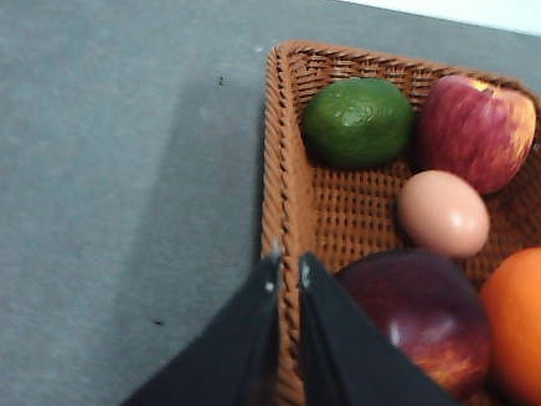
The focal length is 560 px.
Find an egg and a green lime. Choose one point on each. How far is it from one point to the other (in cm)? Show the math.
Egg: at (443, 211), depth ≈ 29.4 cm
Green lime: at (357, 121), depth ≈ 34.0 cm
Gap across the image ≈ 6.3 cm
Depth gap = 34.0 - 29.4 = 4.6 cm
Straight-line distance = √(gap across the image² + depth gap²) = √(6.3² + 4.6²) = 7.8 cm
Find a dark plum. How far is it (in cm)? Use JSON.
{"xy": [421, 314], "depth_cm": 19.7}
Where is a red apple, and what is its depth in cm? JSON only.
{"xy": [475, 130], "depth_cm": 33.6}
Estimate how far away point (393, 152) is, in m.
0.363
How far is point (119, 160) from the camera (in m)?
0.352
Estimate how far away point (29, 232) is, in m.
0.287
